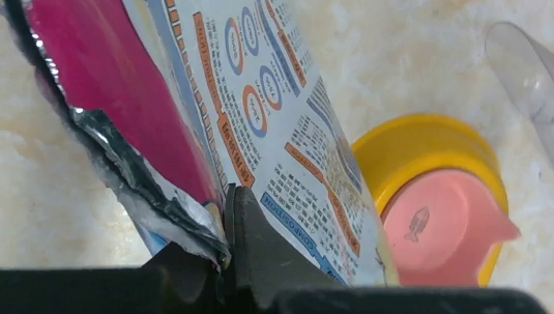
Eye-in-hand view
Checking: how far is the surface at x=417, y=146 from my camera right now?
Around 42.7 cm.
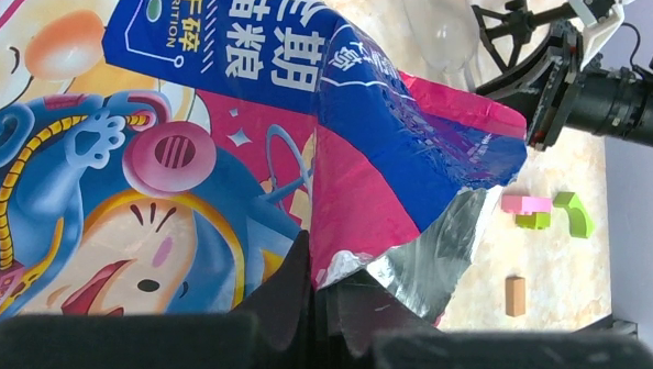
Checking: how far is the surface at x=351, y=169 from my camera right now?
Around 11.5 cm.
